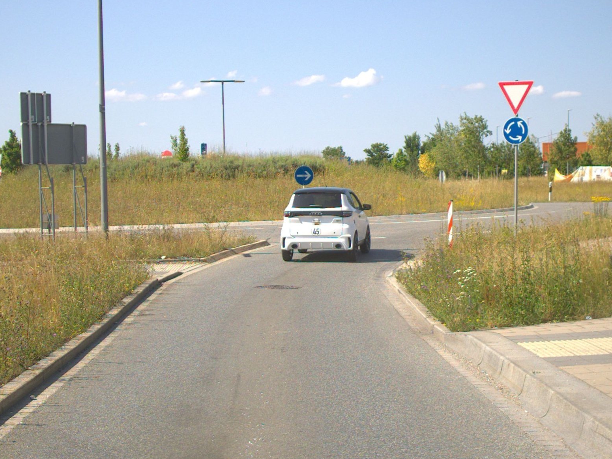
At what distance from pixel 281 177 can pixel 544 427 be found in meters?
37.5

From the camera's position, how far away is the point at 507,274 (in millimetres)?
14648

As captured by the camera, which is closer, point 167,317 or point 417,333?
point 417,333

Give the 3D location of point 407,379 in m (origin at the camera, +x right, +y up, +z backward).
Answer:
(0.87, -1.28, -11.67)

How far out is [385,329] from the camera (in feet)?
52.4

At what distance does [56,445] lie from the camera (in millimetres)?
8451

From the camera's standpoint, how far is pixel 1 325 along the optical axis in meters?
11.4

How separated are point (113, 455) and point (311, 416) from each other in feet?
6.34

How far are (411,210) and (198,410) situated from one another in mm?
31720

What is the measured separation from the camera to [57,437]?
28.8 feet

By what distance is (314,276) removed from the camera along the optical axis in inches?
942

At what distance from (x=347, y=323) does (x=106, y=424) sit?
25.0 feet

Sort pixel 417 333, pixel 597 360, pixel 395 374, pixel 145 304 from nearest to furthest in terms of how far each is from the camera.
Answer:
1. pixel 597 360
2. pixel 395 374
3. pixel 417 333
4. pixel 145 304

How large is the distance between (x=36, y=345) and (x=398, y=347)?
431 centimetres

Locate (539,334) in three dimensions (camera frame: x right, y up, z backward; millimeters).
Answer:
(2325, -1035, -13477)

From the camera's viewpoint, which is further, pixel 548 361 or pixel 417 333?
pixel 417 333

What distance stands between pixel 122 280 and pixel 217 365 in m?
4.90

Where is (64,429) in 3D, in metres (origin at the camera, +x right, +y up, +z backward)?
(-1.62, -1.34, -9.10)

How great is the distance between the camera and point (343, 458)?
8.10 meters

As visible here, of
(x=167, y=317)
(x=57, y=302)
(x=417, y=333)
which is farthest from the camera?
(x=167, y=317)

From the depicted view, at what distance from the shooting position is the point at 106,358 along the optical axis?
43.3 feet

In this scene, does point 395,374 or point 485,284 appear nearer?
point 395,374

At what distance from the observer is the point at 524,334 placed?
1348 centimetres
